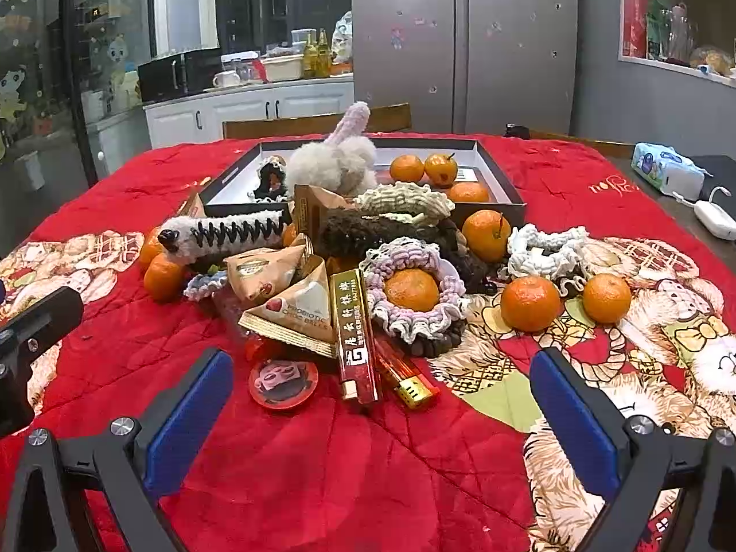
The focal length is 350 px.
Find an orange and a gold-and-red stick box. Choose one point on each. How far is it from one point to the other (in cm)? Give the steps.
Orange: at (530, 302), depth ≈ 20.3 cm
Gold-and-red stick box: at (348, 296), depth ≈ 19.2 cm
Difference in the image plane ≈ 11.0 cm
Depth difference = 20.3 − 19.2 = 1.1 cm
Total distance = √(difference in the image plane² + depth difference²) = √(11.0² + 1.1²) = 11.1 cm
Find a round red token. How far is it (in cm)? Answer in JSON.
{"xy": [278, 384], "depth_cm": 16.9}
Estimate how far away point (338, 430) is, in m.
0.155
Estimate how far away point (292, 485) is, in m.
0.128
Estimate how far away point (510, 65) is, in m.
1.163
